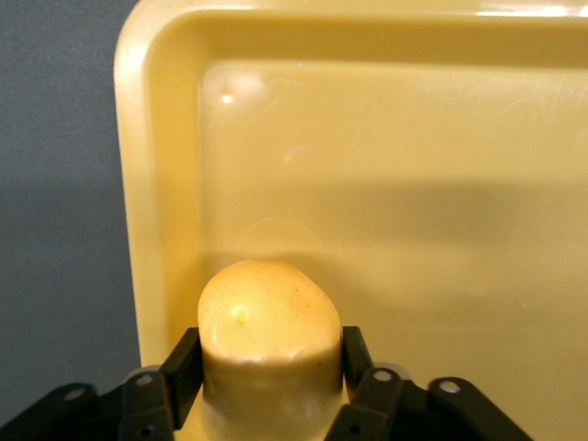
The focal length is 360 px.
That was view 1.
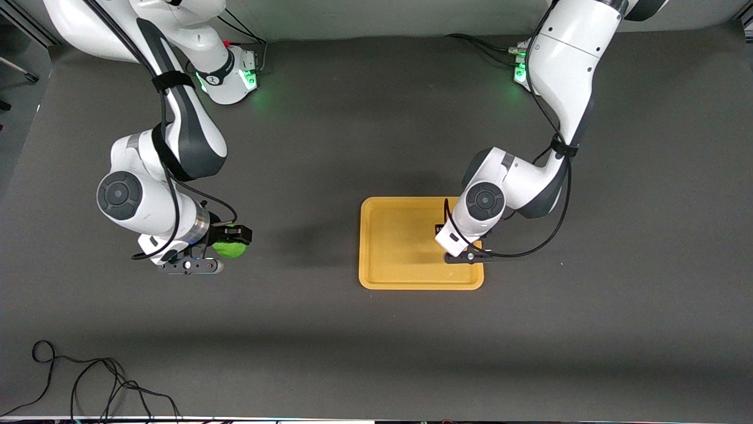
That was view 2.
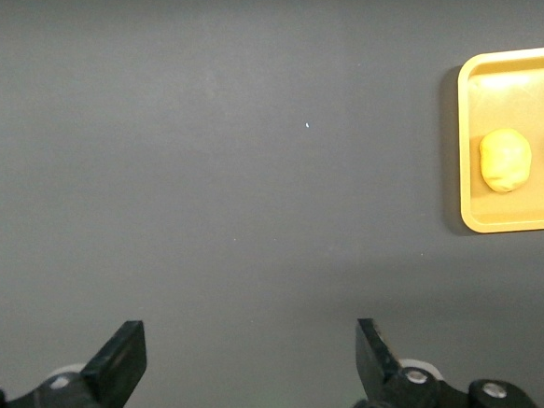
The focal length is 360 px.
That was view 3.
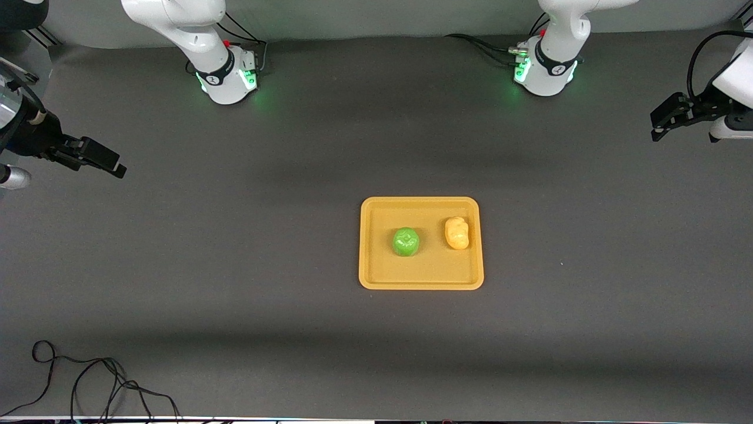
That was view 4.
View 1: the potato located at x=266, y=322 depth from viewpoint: 134 millimetres.
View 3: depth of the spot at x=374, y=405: 86 millimetres.
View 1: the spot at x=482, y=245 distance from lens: 178 millimetres.
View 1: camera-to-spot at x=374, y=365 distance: 125 millimetres.
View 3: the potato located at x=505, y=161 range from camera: 508 millimetres.
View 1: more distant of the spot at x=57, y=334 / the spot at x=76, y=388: The spot at x=57, y=334.
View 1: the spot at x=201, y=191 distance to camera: 174 millimetres.
